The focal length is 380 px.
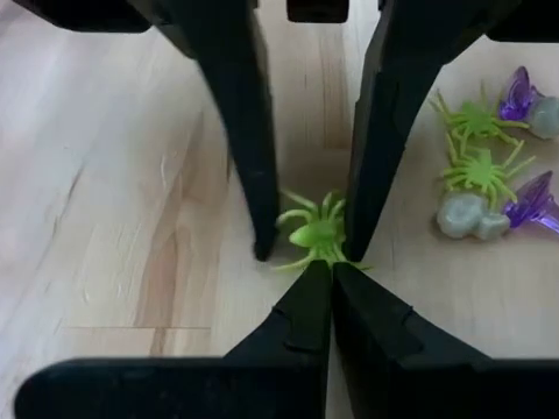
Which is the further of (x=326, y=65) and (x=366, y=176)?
(x=326, y=65)

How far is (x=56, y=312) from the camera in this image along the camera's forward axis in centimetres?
11.3

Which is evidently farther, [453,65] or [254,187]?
[453,65]

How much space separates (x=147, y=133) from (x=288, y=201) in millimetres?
63

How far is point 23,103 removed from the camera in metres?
0.161

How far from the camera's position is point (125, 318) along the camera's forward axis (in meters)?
0.110

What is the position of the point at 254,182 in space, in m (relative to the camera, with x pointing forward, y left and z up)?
(0.095, 0.006, 0.007)

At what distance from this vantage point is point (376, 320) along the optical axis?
7.0cm

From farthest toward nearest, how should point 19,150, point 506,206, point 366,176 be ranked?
point 19,150 → point 506,206 → point 366,176

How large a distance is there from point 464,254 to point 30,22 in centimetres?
22.2

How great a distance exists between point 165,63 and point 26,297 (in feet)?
0.351

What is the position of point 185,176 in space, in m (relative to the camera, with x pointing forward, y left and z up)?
(0.135, 0.033, 0.012)

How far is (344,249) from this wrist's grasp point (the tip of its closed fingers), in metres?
0.010

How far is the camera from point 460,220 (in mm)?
109

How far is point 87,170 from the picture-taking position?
0.140 metres

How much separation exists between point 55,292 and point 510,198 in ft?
0.471

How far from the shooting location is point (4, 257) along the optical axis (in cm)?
12.4

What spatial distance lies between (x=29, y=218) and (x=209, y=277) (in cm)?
6.8

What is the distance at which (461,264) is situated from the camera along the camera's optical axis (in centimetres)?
10.9

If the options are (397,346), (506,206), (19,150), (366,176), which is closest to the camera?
(397,346)

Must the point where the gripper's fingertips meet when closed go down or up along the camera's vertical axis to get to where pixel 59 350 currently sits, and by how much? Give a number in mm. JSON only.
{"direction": "down", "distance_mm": 19}

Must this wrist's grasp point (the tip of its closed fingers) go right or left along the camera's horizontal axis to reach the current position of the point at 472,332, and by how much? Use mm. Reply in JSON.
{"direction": "right", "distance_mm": 37}

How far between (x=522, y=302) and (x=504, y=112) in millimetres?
71

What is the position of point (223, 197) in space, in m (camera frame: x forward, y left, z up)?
(0.129, 0.019, 0.004)

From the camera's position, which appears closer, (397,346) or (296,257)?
(397,346)

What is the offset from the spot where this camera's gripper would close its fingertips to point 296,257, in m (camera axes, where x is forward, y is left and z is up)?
(0.007, 0.010, 0.005)

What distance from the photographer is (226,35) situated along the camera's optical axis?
0.249 feet
